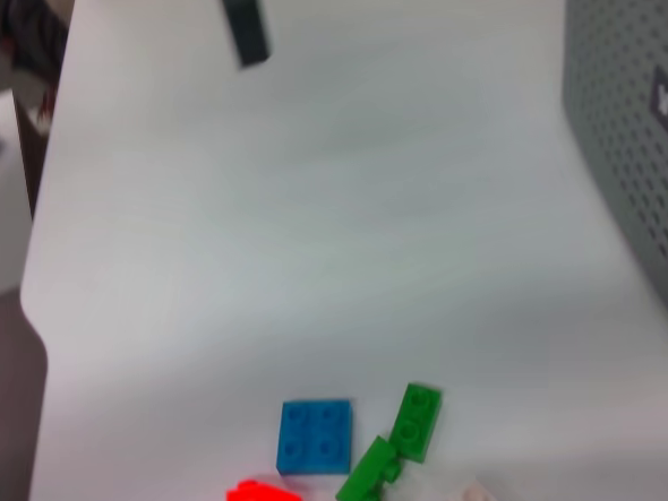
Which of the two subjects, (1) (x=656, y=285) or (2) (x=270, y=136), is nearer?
(1) (x=656, y=285)

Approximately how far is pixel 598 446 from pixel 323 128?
25.2cm

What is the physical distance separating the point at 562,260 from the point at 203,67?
0.305 metres

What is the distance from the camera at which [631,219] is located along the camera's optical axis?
318 mm

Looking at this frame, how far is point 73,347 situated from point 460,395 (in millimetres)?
205

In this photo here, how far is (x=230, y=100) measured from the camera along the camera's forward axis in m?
0.480

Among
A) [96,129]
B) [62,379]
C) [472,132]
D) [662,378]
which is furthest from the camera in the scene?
[96,129]

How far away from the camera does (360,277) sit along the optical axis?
0.361 m

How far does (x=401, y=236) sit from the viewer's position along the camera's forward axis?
373 mm

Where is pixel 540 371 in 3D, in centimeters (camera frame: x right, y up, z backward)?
(9.2, -5.4, -30.8)

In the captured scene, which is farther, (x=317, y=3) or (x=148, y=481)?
(x=317, y=3)

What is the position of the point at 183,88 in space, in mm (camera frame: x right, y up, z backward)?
(-109, 117, -499)

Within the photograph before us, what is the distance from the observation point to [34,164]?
2.760 feet

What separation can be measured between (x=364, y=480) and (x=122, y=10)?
0.468 metres

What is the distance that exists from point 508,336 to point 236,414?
133mm

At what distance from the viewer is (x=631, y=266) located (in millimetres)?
333

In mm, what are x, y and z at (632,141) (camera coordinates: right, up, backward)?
(128, 47, -297)

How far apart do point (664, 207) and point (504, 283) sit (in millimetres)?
85

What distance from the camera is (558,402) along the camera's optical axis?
298 millimetres

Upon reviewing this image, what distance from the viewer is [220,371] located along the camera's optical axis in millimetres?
341

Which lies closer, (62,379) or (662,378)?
(662,378)

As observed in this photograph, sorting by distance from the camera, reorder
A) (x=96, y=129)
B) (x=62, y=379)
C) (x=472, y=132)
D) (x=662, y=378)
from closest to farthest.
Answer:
(x=662, y=378), (x=62, y=379), (x=472, y=132), (x=96, y=129)

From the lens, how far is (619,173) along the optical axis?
31.8cm
